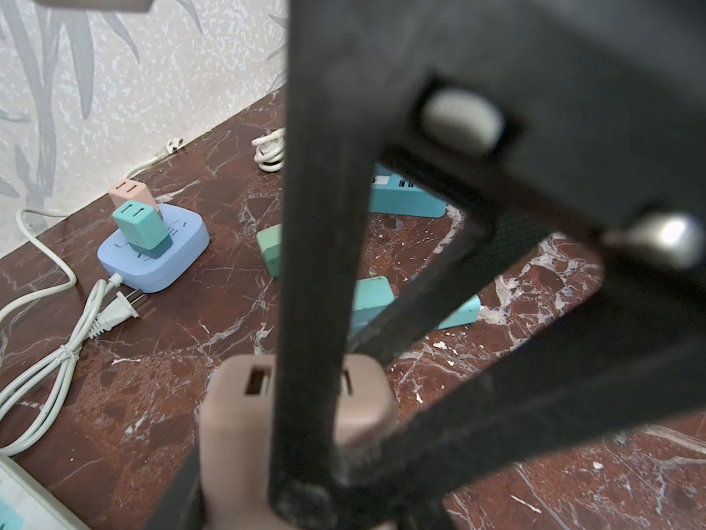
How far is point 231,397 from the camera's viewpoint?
7.0 cm

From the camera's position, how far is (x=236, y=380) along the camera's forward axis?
75 millimetres

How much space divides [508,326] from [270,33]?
679mm

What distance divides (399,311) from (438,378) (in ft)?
0.65

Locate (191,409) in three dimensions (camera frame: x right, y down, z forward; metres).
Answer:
(-0.126, 0.105, 0.264)

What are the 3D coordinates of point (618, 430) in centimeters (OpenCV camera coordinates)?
(3.2, 1.9, 4.9)

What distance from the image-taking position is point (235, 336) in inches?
12.07

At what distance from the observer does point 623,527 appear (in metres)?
0.22

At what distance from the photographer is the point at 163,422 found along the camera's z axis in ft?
0.85

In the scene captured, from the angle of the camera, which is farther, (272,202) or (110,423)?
(272,202)

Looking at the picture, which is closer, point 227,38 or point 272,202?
point 272,202

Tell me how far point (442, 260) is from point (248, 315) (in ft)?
0.84

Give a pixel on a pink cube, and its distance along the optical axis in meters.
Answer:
[129, 193], 0.337 meters

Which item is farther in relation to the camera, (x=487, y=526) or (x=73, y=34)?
(x=73, y=34)

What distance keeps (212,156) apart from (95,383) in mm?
358

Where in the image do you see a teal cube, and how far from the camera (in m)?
(137, 223), 0.305 m

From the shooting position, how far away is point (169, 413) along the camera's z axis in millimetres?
263

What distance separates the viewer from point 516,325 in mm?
302

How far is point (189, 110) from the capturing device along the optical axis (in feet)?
1.94
